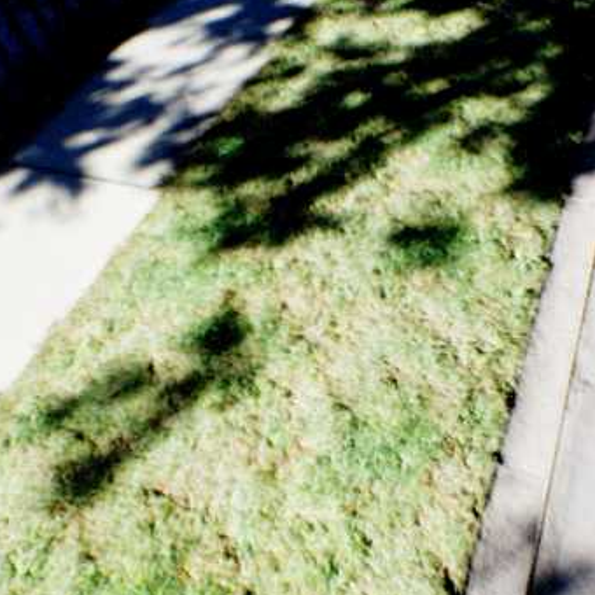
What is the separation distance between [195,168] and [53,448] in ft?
5.23

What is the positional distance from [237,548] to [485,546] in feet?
2.59

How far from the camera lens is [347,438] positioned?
193cm

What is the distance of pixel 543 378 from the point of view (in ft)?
6.23

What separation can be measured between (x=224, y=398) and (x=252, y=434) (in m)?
0.21

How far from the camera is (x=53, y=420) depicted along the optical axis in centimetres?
226

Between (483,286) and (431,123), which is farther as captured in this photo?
(431,123)

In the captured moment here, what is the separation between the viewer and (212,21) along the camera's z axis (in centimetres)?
417

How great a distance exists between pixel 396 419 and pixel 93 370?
1.26m

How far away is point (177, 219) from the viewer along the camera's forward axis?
9.46 ft

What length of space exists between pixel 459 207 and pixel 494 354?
81 centimetres

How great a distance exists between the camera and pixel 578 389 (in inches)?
77.3

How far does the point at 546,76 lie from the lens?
9.95 ft

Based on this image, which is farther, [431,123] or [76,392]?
[431,123]

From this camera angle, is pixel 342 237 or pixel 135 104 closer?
pixel 342 237

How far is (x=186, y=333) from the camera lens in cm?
240

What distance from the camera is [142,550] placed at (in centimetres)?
184

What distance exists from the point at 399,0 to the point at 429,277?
95.6 inches

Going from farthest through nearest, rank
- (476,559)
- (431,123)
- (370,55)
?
(370,55), (431,123), (476,559)

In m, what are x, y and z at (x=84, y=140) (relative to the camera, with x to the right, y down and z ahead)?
(-1.18, -0.87, 3.51)

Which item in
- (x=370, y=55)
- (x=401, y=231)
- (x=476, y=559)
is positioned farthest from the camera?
(x=370, y=55)

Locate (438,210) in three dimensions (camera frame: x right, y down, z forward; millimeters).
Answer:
(656, -388, 2550)

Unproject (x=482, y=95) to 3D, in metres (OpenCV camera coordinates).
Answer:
(1.01, -1.08, 3.04)
